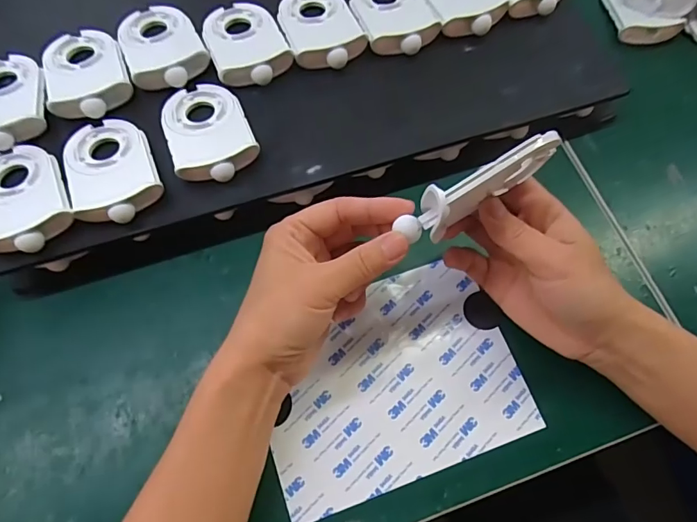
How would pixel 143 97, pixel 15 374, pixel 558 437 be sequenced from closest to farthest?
pixel 558 437, pixel 15 374, pixel 143 97

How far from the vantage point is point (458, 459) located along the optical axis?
288 millimetres

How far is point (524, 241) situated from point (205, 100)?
0.852 ft

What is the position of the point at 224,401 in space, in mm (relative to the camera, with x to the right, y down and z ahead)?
(-65, 75, 246)

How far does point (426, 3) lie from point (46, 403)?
1.366ft

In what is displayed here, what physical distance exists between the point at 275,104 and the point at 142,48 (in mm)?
117

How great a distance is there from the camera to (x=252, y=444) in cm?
25.8

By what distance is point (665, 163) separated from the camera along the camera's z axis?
38.2cm

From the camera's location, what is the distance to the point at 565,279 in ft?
0.830

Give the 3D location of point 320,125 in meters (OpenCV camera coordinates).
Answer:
(-0.020, -0.102, 0.373)

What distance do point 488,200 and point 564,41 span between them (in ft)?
0.747

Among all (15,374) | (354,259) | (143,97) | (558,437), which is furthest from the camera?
(143,97)

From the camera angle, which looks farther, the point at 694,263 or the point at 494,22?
the point at 494,22

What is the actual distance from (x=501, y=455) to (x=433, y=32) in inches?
12.83

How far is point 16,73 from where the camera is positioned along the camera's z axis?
0.396m

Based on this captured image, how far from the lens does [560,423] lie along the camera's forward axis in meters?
0.293

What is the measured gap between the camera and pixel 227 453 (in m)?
0.246

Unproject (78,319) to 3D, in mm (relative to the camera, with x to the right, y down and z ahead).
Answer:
(-191, 44, 345)

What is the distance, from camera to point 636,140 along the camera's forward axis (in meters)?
0.392

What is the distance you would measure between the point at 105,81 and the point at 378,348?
11.31 inches

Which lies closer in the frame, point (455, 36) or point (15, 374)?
point (15, 374)

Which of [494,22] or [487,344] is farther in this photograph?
[494,22]

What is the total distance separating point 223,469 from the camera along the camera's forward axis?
0.244 m
